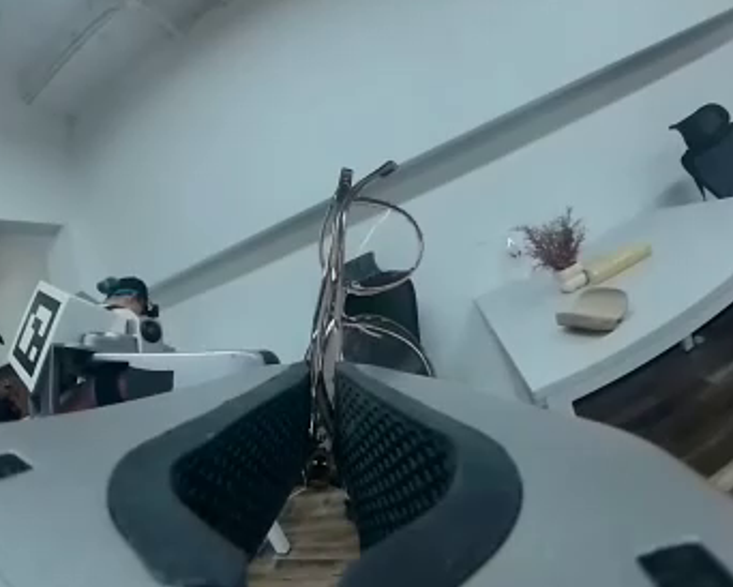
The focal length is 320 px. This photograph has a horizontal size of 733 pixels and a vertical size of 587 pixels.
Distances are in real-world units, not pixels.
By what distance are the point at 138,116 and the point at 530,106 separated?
7.784 ft

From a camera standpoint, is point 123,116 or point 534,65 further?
point 123,116

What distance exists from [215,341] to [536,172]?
2.022 meters

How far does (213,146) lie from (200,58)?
24.75 inches

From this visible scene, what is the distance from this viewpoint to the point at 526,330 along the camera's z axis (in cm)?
93.5

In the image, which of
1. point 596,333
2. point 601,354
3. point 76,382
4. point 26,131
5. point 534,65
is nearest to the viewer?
point 76,382

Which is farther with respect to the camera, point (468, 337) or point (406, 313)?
point (468, 337)

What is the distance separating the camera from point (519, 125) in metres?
1.410

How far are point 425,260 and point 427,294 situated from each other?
0.171m

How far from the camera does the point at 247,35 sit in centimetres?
140.2

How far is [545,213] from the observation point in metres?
1.468

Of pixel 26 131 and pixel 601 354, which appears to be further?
pixel 26 131

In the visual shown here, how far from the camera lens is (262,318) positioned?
5.944ft

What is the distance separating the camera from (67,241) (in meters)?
1.735

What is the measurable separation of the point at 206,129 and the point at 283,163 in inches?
22.23

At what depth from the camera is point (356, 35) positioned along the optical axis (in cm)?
131.7

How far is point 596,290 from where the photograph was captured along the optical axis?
30.25 inches

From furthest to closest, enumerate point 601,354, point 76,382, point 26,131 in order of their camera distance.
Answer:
point 26,131 > point 601,354 > point 76,382

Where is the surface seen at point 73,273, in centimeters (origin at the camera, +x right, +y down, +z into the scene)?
(-200.9, -2.9, 175.1)

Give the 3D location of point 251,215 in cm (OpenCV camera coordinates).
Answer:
(-59.5, -39.3, 157.7)

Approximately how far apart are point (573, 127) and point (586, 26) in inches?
20.94

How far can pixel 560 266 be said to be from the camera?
102.5 cm

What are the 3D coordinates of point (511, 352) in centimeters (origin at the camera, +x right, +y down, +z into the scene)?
(38.1, 16.5, 85.7)
